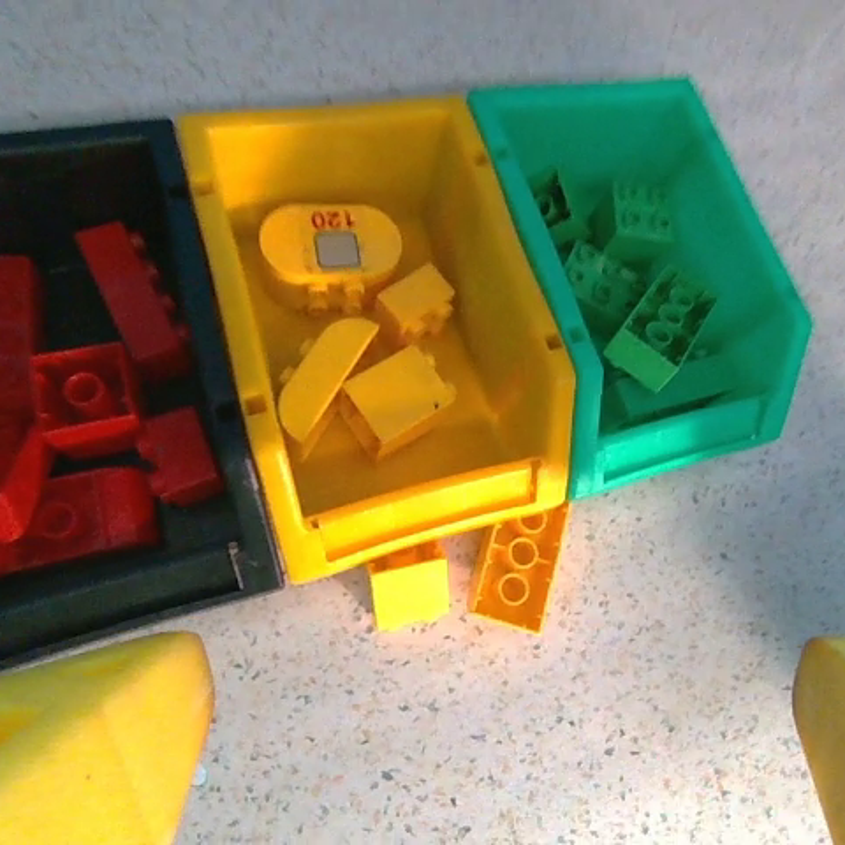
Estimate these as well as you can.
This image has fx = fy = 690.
From this camera angle, which side of the block seen at x=520, y=550 should you search to find the red studded plastic brick seen at x=157, y=338: left or right? Answer: left
As the camera sees it, on which side, left or right, is the block seen at x=520, y=550 free to be touched without a sideways swipe also catching the red studded plastic brick seen at x=157, y=338? Answer: right
